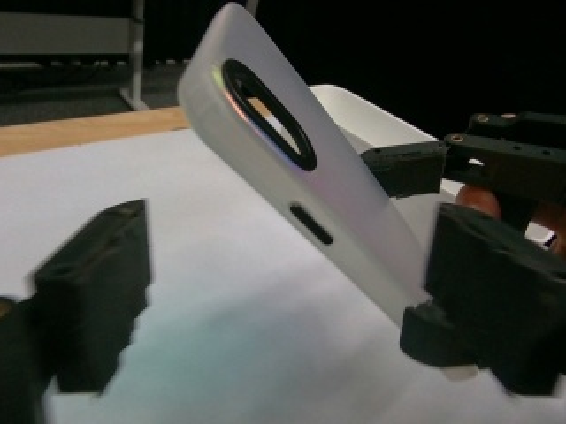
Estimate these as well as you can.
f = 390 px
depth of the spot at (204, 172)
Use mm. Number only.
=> 428
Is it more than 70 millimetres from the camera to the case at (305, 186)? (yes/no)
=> yes
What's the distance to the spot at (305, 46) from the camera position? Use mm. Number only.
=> 1307
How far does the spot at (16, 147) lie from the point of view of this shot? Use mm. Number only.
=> 404
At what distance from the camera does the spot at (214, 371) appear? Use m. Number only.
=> 0.249
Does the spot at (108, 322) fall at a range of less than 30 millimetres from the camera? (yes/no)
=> no
